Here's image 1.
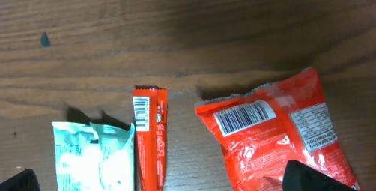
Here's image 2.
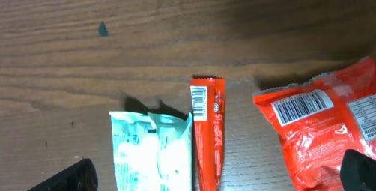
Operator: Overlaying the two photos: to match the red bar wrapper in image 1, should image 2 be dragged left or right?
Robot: Left
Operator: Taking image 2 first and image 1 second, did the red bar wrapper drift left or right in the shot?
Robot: Left
